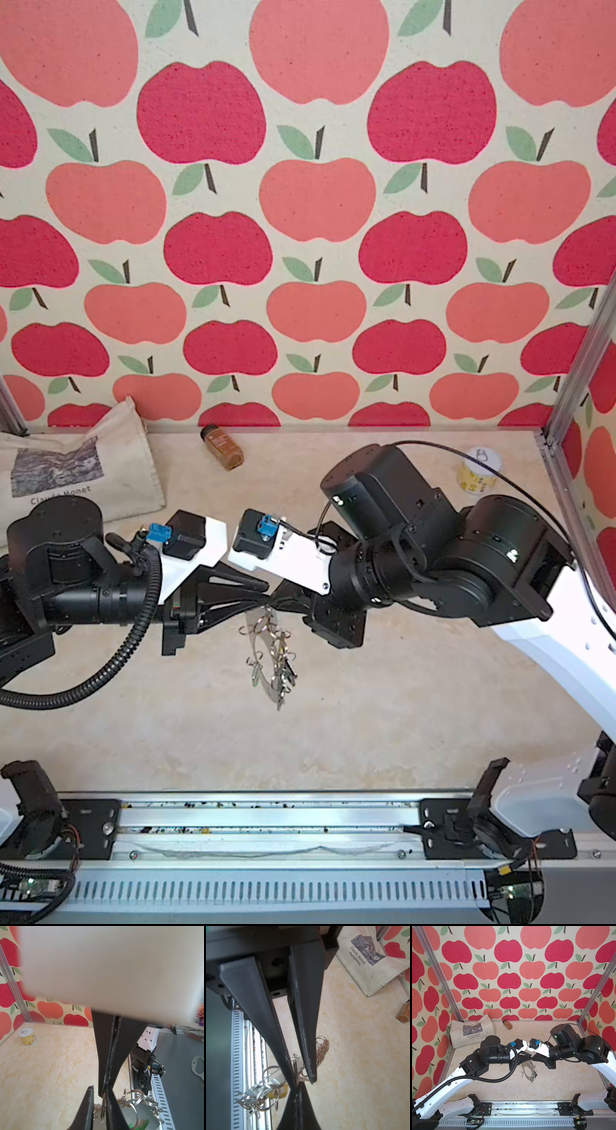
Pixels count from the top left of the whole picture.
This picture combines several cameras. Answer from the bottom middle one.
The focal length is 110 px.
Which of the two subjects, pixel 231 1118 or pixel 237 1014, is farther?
pixel 237 1014

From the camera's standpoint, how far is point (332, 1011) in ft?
1.75

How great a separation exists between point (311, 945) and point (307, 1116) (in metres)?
0.09

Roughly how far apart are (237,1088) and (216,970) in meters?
0.46

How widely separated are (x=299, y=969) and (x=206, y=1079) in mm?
531

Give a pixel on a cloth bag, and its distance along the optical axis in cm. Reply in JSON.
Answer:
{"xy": [367, 966], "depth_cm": 54.1}

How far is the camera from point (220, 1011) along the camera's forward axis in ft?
1.51

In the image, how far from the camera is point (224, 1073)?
0.40 metres

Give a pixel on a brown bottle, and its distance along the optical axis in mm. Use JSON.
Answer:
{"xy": [407, 1010], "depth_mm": 529}

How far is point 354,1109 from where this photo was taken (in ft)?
1.42

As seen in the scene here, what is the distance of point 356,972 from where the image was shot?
58.0 centimetres

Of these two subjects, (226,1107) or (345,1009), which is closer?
(226,1107)

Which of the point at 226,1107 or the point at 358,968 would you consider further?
the point at 358,968

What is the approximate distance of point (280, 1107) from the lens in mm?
70

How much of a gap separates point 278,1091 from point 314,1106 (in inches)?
13.85

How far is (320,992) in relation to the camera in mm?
68

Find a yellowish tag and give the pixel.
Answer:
(282, 1094)

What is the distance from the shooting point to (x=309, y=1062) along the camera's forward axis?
3.02 inches

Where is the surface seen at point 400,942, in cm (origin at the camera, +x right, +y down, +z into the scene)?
(48.3, -42.0, 63.1)

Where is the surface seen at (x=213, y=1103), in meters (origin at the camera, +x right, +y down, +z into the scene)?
(-0.324, 0.243, 0.374)
